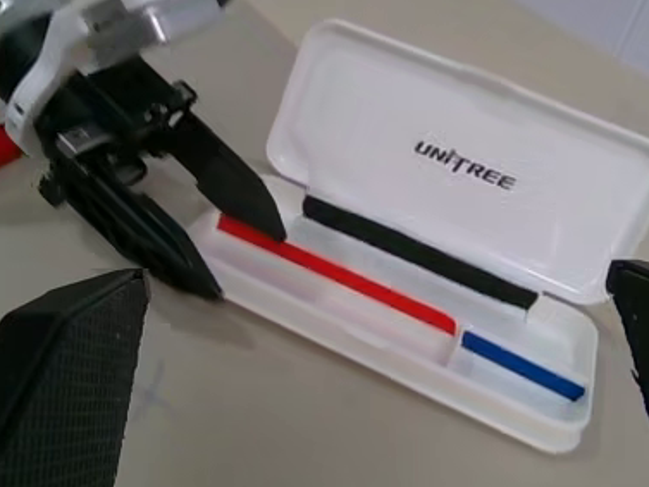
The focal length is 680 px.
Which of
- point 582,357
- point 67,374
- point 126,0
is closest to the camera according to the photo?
point 67,374

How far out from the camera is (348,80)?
30.8cm

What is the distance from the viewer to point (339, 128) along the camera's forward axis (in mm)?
318

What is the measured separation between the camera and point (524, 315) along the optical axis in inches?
12.77

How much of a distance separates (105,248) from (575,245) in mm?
212

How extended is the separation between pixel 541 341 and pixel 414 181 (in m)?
0.10

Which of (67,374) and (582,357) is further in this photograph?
(582,357)

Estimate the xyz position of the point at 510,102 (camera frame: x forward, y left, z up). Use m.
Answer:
(0.287, -0.079, 0.060)

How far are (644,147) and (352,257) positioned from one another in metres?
0.14

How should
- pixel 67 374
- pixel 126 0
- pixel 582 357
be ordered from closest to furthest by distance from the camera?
pixel 67 374
pixel 126 0
pixel 582 357

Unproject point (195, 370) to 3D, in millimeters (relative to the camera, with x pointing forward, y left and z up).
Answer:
(261, 50, -49)

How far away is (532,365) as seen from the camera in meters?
0.30

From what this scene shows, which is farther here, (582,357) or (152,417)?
(582,357)

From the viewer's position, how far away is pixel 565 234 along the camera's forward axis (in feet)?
0.99

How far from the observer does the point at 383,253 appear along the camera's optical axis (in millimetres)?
337

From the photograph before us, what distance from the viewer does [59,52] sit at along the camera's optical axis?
0.835 ft

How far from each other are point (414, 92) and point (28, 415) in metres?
0.26

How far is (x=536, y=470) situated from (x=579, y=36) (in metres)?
0.61

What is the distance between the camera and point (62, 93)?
0.27m

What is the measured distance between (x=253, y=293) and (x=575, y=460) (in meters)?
0.14

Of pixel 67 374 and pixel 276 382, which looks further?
pixel 276 382

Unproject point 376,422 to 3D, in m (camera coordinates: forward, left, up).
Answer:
(0.256, -0.020, -0.068)

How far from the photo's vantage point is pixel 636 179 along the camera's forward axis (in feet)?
0.93
